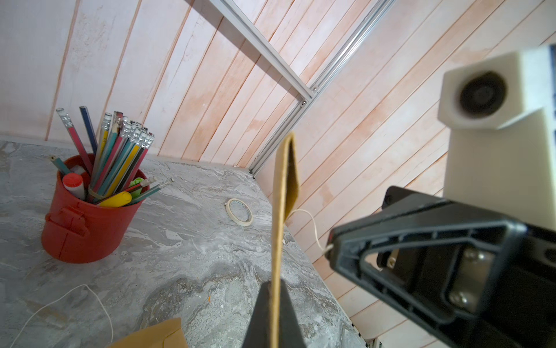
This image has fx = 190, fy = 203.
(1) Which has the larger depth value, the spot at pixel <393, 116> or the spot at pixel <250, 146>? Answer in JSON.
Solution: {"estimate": "spot at pixel <250, 146>"}
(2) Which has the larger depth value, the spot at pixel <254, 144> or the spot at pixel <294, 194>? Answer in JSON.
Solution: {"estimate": "spot at pixel <254, 144>"}
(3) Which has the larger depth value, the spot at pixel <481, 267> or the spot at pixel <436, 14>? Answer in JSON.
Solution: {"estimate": "spot at pixel <436, 14>"}
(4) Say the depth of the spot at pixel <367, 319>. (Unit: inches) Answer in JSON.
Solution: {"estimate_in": 25.4}
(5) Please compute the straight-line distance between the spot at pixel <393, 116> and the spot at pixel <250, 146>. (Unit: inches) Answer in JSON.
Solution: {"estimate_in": 20.0}
